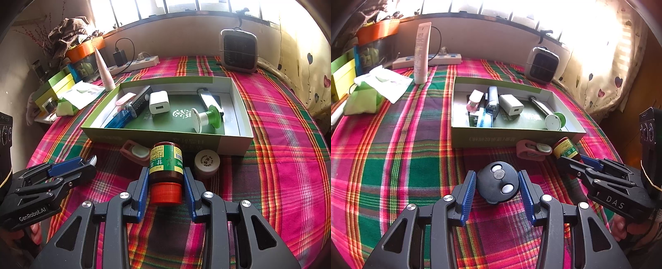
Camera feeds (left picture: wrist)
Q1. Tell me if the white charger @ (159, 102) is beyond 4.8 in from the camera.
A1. yes

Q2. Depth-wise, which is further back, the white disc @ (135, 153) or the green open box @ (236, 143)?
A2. the white disc

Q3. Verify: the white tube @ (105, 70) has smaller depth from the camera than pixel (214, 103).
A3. no

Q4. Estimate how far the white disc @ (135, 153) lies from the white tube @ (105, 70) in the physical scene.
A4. 11.3 in

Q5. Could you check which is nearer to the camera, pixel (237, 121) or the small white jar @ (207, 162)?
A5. the small white jar @ (207, 162)

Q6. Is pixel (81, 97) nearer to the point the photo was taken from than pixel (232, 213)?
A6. no

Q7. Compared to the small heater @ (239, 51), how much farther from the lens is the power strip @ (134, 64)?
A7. 6.7 in

